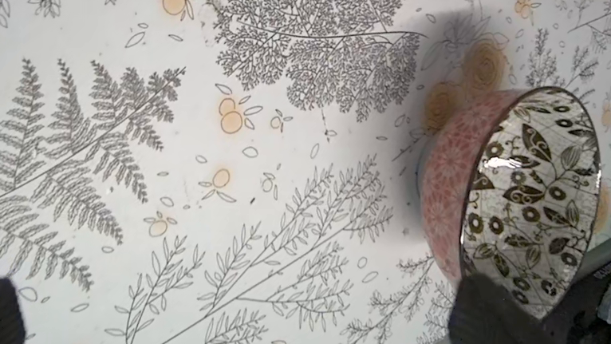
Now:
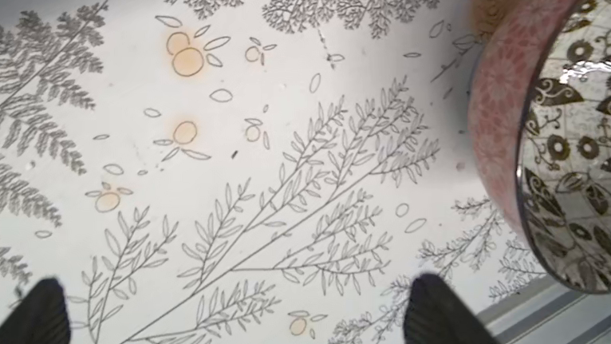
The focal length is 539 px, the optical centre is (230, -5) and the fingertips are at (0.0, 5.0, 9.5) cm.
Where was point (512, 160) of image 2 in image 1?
[458, 221]
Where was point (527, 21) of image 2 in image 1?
[470, 122]
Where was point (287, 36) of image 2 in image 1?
[300, 111]
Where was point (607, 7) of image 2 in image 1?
[516, 119]
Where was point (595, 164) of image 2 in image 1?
[500, 238]
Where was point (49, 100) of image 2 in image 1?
[132, 139]
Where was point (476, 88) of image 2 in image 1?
[429, 168]
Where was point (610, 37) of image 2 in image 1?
[515, 142]
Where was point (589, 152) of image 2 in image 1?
[496, 229]
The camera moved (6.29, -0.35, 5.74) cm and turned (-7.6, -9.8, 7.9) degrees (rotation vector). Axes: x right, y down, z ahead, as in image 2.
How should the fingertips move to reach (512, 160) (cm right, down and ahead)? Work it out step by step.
Same point in image 1: (458, 221)
Lens distortion: small
With the camera's turn undone = (458, 221) rotated by (7.6, 9.8, -7.9) degrees = (590, 117)
Disparity in x = 590 - 512 = 78 px
Pixels from centre = 590 - 230 = 360 px
Depth = (focal length * move right - pixels from centre * move ahead) / disparity = (539 * 6.29 - 360 * 5.74) / 78 = (3390.31 - 2066.4) / 78 = 1323.91 / 78 = 17.0 cm
Right of the camera: about 8.9 cm
Down from the camera: about 4.9 cm
Offset = (right, down, depth) - fingertips = (8.9, 4.9, 17.0) - (0.0, 5.0, 9.5) = (8.9, -0.1, 7.5) cm
Between the fingers? no
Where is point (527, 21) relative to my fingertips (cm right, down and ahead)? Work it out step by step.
Same point in image 1: (470, 122)
Lens distortion: small
With the camera's turn undone = (470, 122) rotated by (7.6, 9.8, -7.9) degrees = (597, 14)
Disparity in x = 597 - 527 = 70 px
Pixels from centre = 597 - 230 = 367 px
Depth = (focal length * move right - pixels from centre * move ahead) / disparity = (539 * 6.29 - 367 * 5.74) / 70 = (3390.31 - 2106.58) / 70 = 1283.73 / 70 = 18.3 cm
Right of the camera = (x - centre x) * depth / focal length = (527 - 230) * 18.3 / 539 = 10.1 cm
Down from the camera = (y - centre y) * depth / focal length = (21 - (-5)) * 18.3 / 539 = 0.9 cm
Offset = (right, down, depth) - fingertips = (10.1, 0.9, 18.3) - (0.0, 5.0, 9.5) = (10.1, -4.1, 8.8) cm
Between the fingers? no
